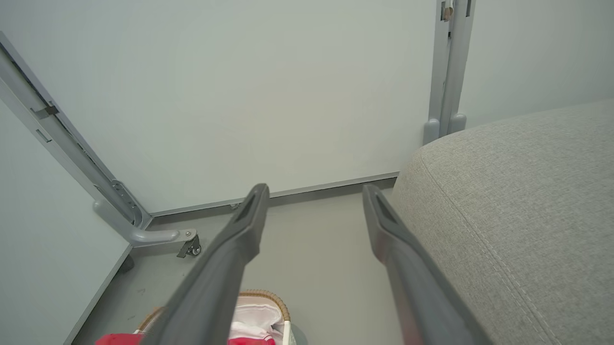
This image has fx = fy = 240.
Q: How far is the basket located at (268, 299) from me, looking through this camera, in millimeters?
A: 417 millimeters
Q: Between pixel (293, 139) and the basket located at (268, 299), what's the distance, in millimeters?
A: 397 millimeters
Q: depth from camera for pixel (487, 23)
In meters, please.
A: 0.492 meters
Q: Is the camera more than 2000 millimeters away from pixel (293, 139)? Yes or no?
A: No
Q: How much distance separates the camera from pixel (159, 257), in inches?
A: 29.7 inches
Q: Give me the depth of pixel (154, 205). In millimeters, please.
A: 798 millimeters
